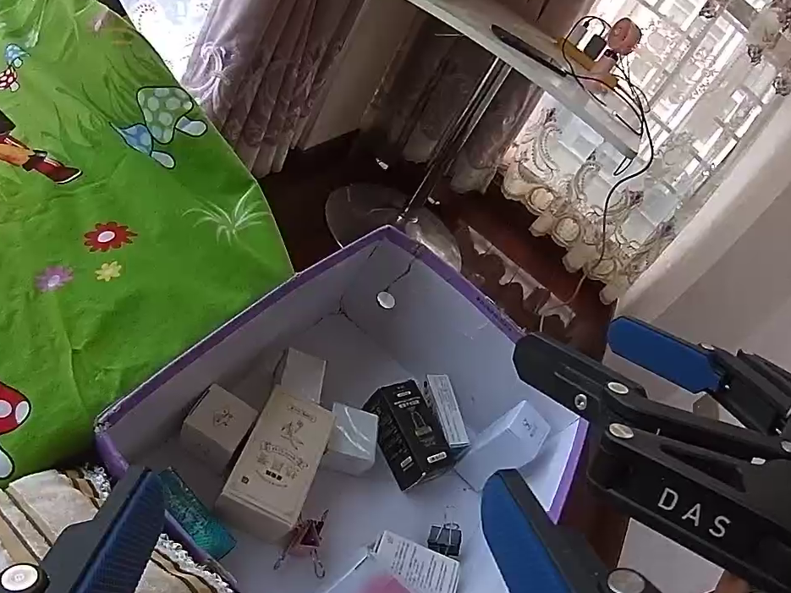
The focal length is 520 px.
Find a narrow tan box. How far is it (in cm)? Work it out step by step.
Pixel: (270, 480)
Edge pixels: (243, 449), (311, 483)
Size in pixels = √((311 − 243)² + (483 − 449)²) = 76 px
Actual size ≈ 5.1 cm
Distance from the camera = focal length × actual size / size in pixels = 520 × 5.1 / 76 = 34.9 cm
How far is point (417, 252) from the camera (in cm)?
44.1
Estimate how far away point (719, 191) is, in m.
1.187
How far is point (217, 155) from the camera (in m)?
0.395
